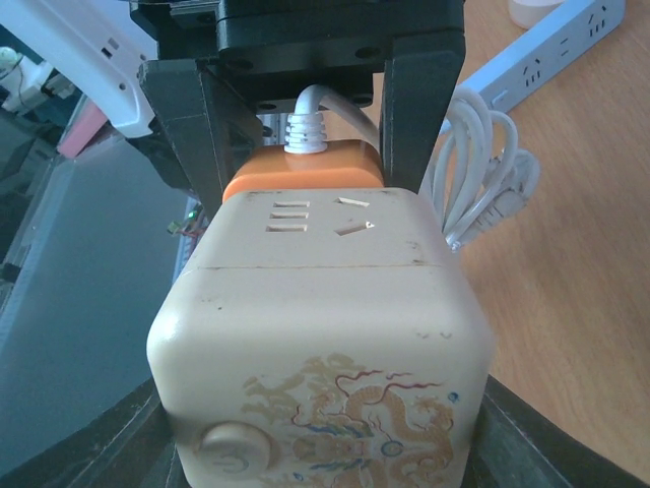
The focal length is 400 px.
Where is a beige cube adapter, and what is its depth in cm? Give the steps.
Pixel: (321, 345)
Opposite edges: (148, 338), (493, 338)
Apparent span = 493 - 148 = 345 px
Actual span ≈ 5.7 cm
Distance = focal length × actual span / apparent span = 400 × 5.7 / 345 = 6.6 cm
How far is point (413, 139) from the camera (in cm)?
11.8
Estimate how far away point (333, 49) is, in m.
0.116
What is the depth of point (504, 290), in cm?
29.9
